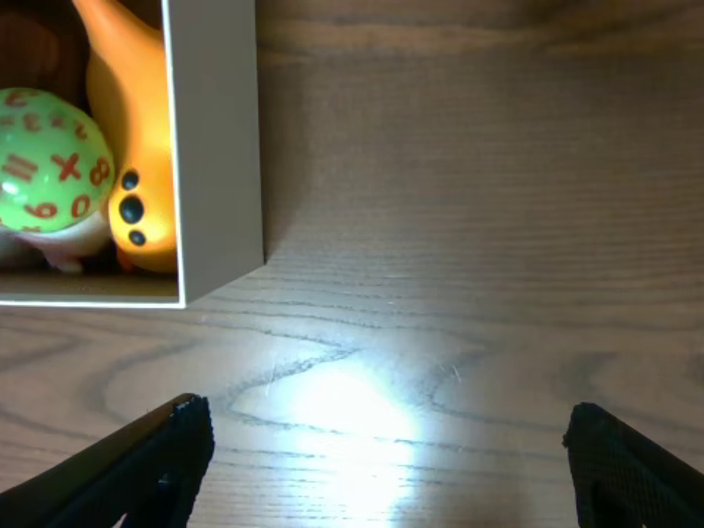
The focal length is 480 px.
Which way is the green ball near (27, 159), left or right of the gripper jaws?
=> Hmm, left.
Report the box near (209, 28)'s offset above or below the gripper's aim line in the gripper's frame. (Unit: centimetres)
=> You'd move 7.9 centimetres up.
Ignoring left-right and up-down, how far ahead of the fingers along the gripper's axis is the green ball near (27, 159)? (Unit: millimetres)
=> 125 millimetres forward.
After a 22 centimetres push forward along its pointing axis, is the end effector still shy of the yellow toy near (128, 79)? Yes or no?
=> no
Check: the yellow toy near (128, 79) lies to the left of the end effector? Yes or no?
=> yes
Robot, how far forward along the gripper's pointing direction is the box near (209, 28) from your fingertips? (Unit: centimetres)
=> The box near (209, 28): 17.7 centimetres.
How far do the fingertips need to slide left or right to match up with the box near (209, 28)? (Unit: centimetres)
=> Estimate: 8.5 centimetres left.
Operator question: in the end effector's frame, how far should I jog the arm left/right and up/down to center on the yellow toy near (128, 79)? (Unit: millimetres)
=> It's 129 millimetres left and 56 millimetres up.
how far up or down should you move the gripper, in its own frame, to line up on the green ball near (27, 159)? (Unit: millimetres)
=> Move 28 millimetres up.
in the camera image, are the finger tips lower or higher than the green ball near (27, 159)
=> The finger tips are lower in the camera image.
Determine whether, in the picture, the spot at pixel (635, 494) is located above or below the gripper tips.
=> In the picture, the spot at pixel (635, 494) is below the gripper tips.
